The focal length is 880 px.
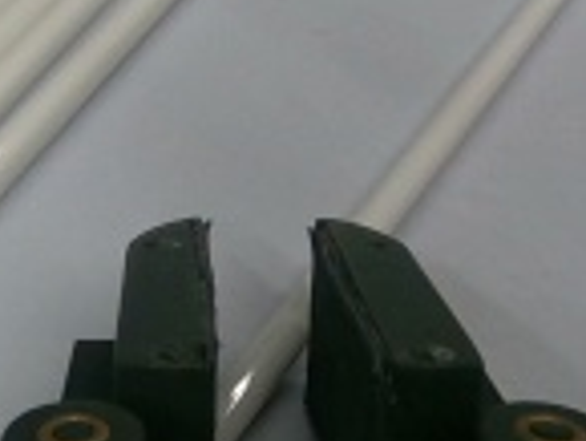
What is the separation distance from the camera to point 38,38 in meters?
0.13

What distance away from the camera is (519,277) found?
0.404 ft

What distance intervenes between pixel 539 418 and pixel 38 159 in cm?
8.2

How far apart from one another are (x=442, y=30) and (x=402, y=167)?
0.086 ft

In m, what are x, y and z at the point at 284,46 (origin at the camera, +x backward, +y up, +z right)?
(-0.138, 0.027, -0.002)

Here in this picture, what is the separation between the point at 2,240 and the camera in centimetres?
12.0

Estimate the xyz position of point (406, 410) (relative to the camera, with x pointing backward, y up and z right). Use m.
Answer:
(-0.072, -0.015, 0.009)

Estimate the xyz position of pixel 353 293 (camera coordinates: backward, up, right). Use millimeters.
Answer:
(-84, -7, 5)

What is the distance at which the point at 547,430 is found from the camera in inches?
2.84

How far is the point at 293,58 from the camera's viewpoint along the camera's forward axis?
0.14 meters

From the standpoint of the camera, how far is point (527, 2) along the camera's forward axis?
14.6cm

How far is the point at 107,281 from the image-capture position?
0.12m

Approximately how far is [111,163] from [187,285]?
48 mm

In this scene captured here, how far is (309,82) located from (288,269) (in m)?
0.03

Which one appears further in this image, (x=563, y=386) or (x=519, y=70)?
(x=519, y=70)

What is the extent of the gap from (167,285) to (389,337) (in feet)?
0.07

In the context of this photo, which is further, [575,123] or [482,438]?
[575,123]

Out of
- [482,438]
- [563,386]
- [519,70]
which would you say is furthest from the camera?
[519,70]

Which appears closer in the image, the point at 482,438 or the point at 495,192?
the point at 482,438

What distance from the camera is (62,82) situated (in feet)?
0.43

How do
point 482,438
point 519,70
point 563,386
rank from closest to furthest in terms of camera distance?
point 482,438 → point 563,386 → point 519,70

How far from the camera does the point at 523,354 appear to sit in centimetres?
11.8

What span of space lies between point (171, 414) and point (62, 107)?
7.1 cm
